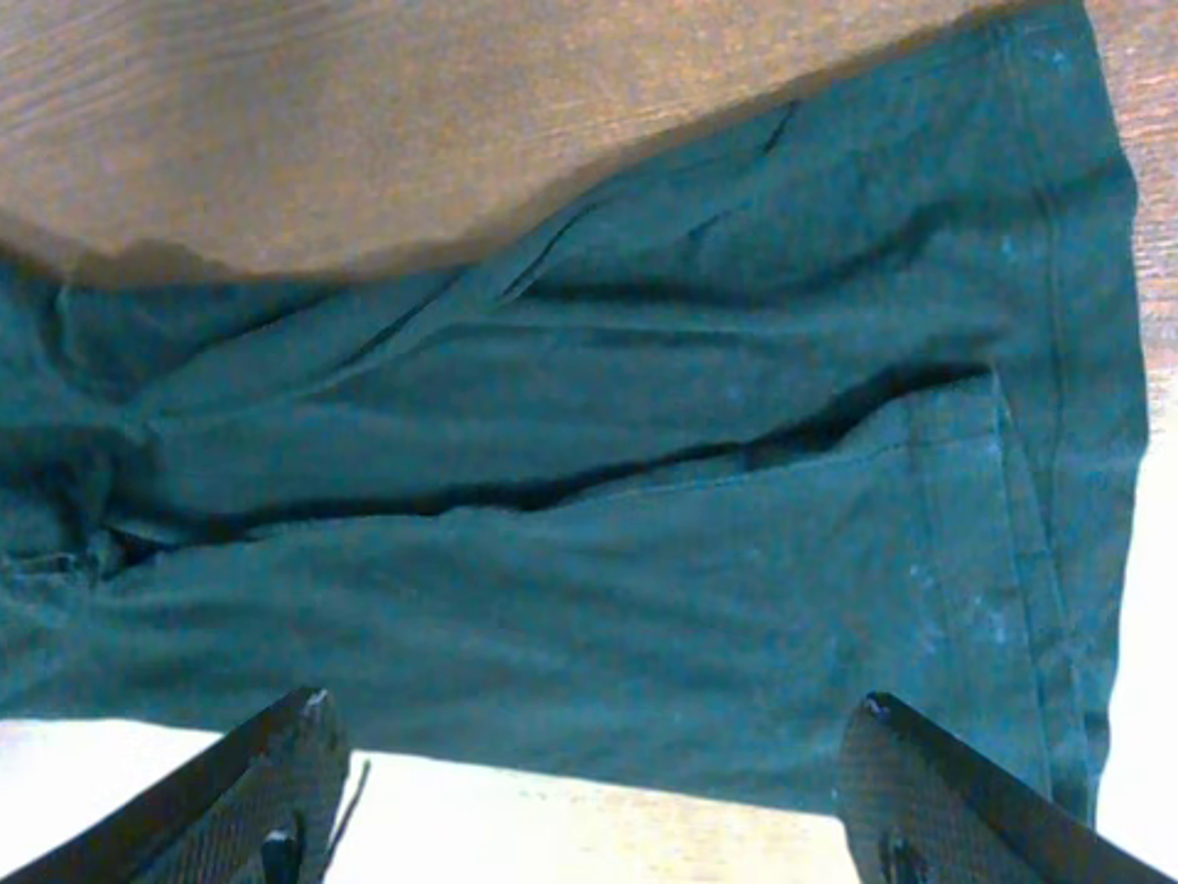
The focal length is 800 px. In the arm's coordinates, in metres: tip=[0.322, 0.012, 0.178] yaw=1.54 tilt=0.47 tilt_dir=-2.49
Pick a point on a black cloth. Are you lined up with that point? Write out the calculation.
Black cloth: at (627, 489)
Spot straight below the gripper: (759, 508)
Offset right in the image ~ -0.046 m
Offset up in the image ~ 0.005 m
Image right, in the arm's axes = (cos(yaw), sin(yaw)) = (cos(1.54), sin(1.54)) = (0.031, 1.000)
Image up, in the arm's axes = (-sin(yaw), cos(yaw)) = (-1.000, 0.031)
Move = offset right * image right + offset up * image up = -0.046 * (0.031, 1.000) + 0.005 * (-1.000, 0.031) = (-0.006, -0.046) m
Goal = tip + move = (0.322, 0.012) + (-0.006, -0.046) = (0.316, -0.034) m
Length of the move = sqrt((-0.006)**2 + (-0.046)**2) = 0.046 m
Lined up (within 0.02 m)? 0.046 >= 0.02, so no
